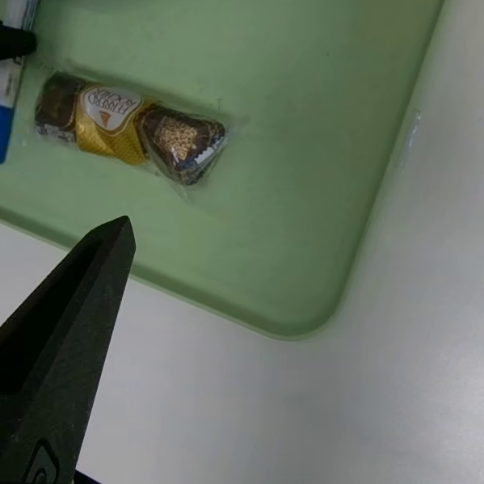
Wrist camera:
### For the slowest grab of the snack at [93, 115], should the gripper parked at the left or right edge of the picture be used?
right

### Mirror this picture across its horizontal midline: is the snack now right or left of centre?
left

